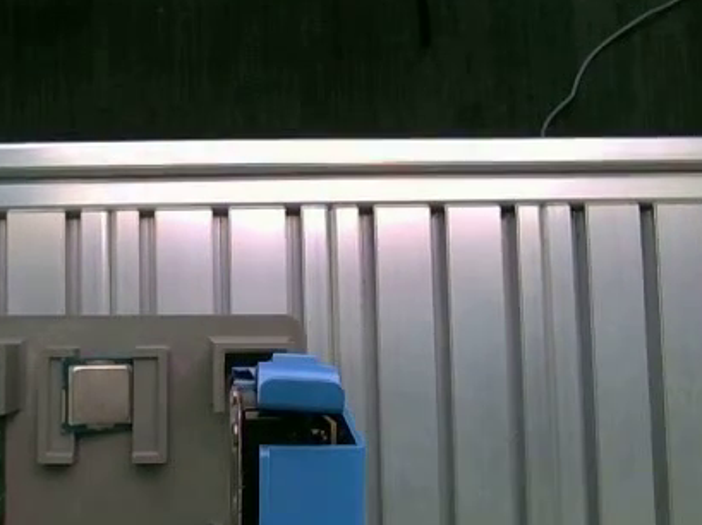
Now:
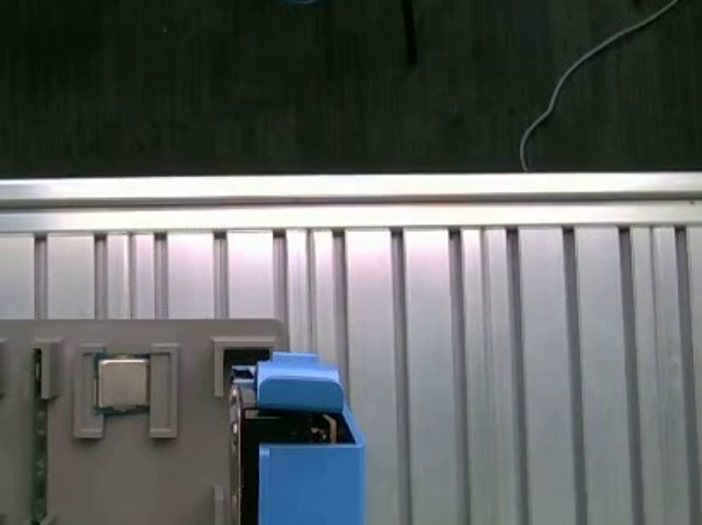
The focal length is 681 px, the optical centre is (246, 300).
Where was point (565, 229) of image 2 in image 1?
[641, 205]
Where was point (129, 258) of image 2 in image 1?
[108, 240]
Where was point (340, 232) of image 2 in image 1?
[368, 208]
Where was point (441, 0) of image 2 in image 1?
out of view
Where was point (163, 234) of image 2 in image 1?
[151, 210]
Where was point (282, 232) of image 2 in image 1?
[296, 208]
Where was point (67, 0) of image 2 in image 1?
out of view
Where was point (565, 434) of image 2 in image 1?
[644, 457]
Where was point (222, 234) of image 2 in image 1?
[223, 210]
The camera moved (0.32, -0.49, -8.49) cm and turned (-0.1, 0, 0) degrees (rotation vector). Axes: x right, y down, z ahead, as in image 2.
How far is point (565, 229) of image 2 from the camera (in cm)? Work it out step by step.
Same point in image 1: (641, 205)
Lens distortion: small
Corrected for the turn = (641, 205) rotated by (0.1, 0, 0) degrees = (641, 204)
Parallax in x = 641 - 565 = 76 px
Pixels from centre = 641 - 246 = 395 px
Depth = (focal length * move right - pixels from centre * move ahead) / parallax = (681 * 0.32 - 395 * (-8.49)) / 76 = (217.92 - (-3353.55)) / 76 = 3571.47 / 76 = 47.0 cm
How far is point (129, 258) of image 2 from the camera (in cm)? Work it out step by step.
Same point in image 1: (108, 240)
Lens distortion: small
Corrected for the turn = (108, 240) rotated by (0.1, 0, 0) degrees = (108, 239)
Parallax in x = 108 - 129 = -21 px
Pixels from centre = 108 - 246 = -138 px
Depth = (focal length * move right - pixels from centre * move ahead) / parallax = (681 * 0.32 - (-138) * (-8.49)) / (-21) = (217.92 - 1171.62) / (-21) = -953.7 / (-21) = 45.4 cm
